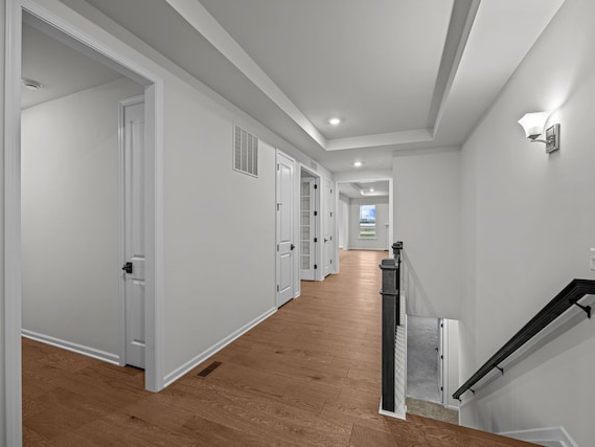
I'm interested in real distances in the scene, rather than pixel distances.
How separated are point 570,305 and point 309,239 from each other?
4.91m

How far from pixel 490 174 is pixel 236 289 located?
3113 millimetres

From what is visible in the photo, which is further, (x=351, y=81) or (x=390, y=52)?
(x=351, y=81)

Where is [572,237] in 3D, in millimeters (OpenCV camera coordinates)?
(1543, 76, 1396)

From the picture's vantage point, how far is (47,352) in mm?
2753

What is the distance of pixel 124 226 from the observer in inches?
96.9

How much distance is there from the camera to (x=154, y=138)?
81.2 inches

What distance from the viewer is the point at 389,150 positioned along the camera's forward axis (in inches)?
187

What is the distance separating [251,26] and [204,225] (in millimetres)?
1722

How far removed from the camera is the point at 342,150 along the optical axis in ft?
15.8

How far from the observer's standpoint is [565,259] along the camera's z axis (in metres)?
1.46

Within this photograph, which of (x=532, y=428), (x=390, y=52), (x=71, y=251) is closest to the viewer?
(x=532, y=428)

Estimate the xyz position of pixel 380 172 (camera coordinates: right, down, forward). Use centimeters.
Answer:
(209, -129, 648)

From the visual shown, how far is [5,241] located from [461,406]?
4.76 metres

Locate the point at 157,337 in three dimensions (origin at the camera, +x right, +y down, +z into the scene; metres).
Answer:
(-1.09, 0.89, 2.08)

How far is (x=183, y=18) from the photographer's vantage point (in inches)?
66.8

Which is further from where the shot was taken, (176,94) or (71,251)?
(71,251)

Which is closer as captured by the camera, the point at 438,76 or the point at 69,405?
the point at 69,405

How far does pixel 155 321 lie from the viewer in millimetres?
2072

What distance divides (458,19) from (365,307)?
3627mm

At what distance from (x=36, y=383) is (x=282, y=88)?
3.56 m

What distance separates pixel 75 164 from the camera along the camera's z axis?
2.77m

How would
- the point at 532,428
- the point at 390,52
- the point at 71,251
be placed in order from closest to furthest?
the point at 532,428
the point at 390,52
the point at 71,251
